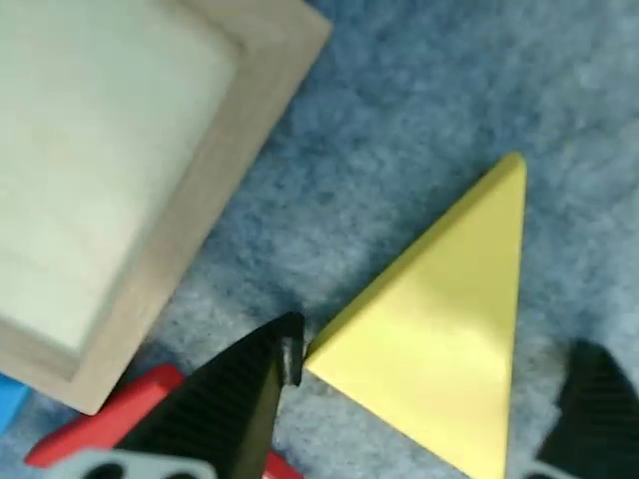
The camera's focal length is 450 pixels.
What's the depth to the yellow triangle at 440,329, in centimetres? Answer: 9.5 cm
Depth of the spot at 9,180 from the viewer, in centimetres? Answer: 10.0 cm
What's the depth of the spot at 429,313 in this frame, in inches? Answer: 3.7 in
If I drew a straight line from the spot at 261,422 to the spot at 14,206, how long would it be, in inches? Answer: 2.9 in
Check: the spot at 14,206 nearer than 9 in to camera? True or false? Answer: true
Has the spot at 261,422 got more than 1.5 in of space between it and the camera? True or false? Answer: true
